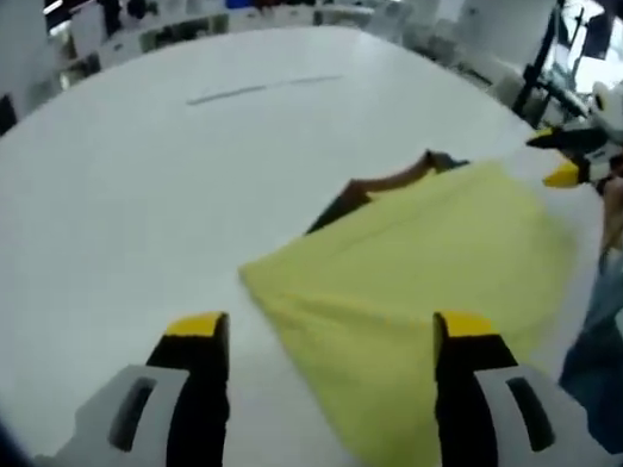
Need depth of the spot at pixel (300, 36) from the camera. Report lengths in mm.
654 millimetres
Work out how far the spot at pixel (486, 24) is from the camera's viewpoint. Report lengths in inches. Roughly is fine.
89 inches
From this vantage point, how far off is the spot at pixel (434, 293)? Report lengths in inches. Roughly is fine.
7 inches
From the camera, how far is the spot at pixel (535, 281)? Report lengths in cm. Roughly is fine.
18 centimetres
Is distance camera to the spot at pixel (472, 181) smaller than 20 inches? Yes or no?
Yes
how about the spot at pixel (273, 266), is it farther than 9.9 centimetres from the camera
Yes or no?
Yes
